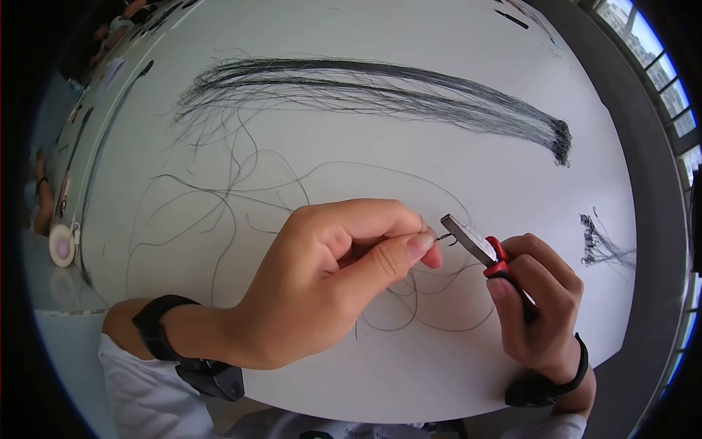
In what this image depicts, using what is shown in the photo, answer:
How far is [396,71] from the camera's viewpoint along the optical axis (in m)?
0.201

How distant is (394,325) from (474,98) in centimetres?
24.5

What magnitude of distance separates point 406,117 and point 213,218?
19.9cm

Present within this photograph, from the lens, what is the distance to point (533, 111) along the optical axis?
0.209 m

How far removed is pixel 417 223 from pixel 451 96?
0.177 metres

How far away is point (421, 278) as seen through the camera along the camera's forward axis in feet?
0.557

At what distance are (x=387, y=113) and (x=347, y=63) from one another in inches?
3.23

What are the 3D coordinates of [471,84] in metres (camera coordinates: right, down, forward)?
(0.124, -0.161, 0.207)

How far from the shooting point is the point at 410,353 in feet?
0.523

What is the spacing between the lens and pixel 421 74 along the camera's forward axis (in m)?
0.203

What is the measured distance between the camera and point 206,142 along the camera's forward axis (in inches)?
6.96

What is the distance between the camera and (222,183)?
172 millimetres

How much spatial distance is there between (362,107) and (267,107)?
9.5cm

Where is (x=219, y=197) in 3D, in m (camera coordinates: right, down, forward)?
(-0.131, -0.022, 0.170)

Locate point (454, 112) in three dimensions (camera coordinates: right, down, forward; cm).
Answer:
(9.0, -11.1, 19.6)

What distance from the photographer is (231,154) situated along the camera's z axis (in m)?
0.177

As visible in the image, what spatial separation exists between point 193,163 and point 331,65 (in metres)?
0.177

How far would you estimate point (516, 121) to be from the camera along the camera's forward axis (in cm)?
20.2
